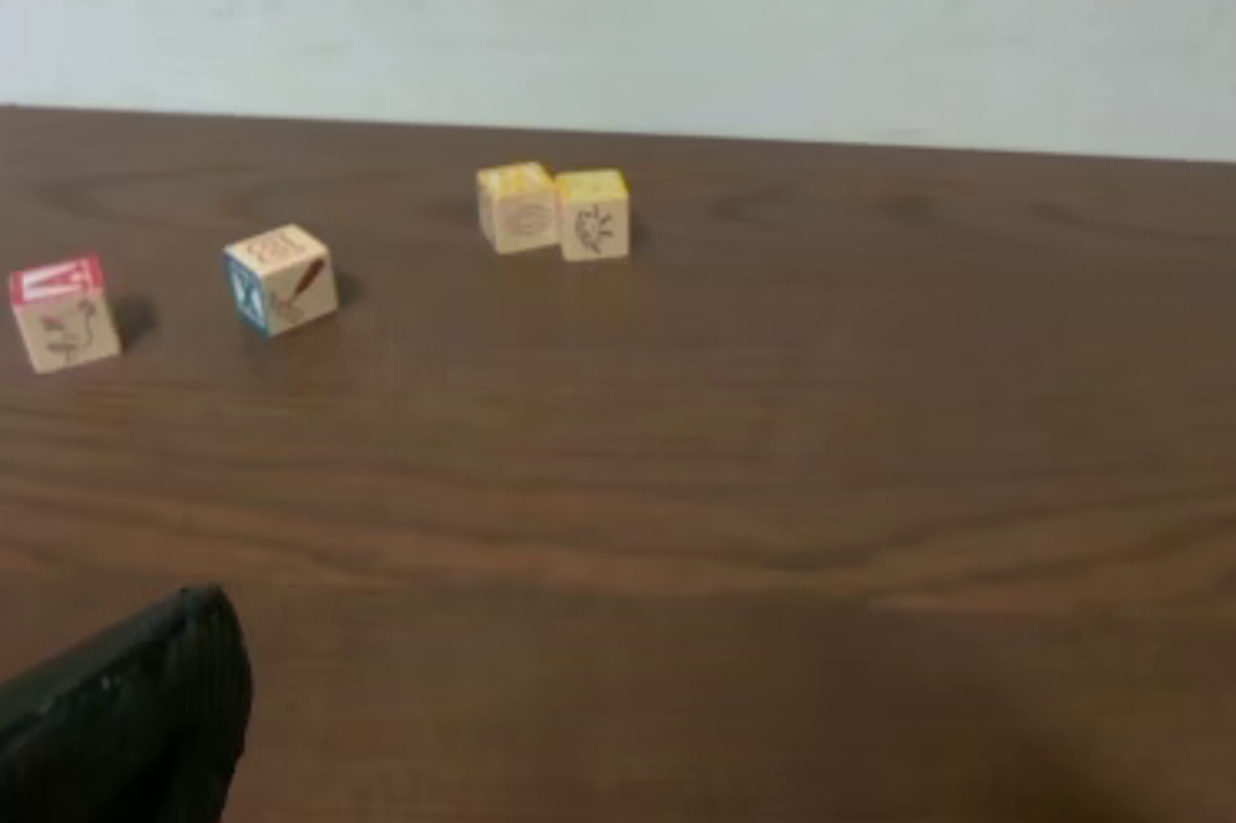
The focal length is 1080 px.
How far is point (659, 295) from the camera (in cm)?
45.7
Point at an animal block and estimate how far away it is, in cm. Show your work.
Pixel: (282, 279)
Edges: (267, 232), (298, 326)
Size in pixels = sqrt((298 - 267)^2 + (326 - 232)^2) = 99 px
Actual size: about 3.9 cm
Depth = focal length * actual size / size in pixels = 1080 * 3.9 / 99 = 42.5 cm
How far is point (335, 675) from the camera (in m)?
0.287
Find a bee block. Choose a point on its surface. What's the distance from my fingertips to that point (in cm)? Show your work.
Where the fingertips would meet: at (751, 673), depth: about 9.5 cm
Bee block: at (54, 295), depth: about 38.5 cm
Ahead = object depth - fingertip depth = 38.5 - 9.5 = 29.0 cm
Right of the fingertips: about -25.3 cm
Down from the fingertips: about -2.9 cm
Total distance = sqrt(ahead^2 + right^2 + down^2) = sqrt(29.0^2 + (-25.3)^2 + (-2.9)^2) = 38.6 cm
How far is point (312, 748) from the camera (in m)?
0.268
